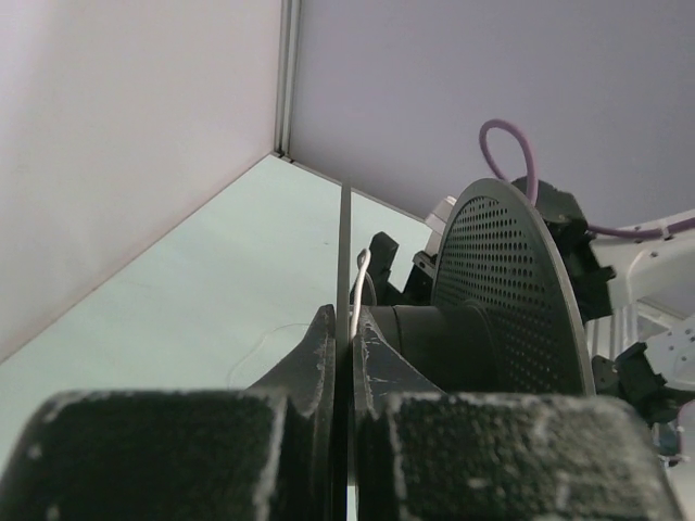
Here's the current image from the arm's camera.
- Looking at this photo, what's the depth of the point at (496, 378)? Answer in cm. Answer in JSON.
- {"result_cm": 15.9}
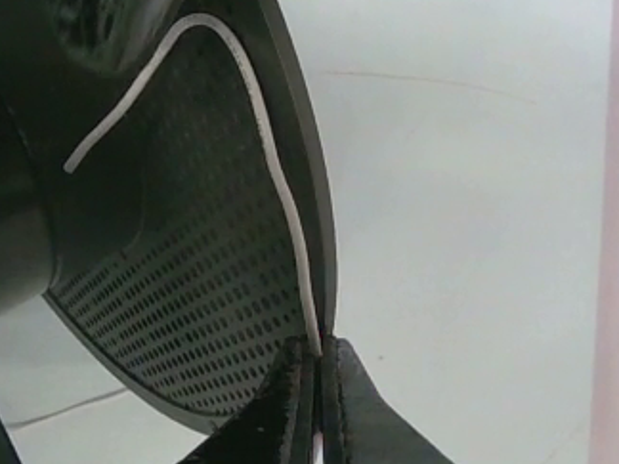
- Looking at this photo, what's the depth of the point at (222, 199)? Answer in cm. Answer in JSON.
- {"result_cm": 14.6}
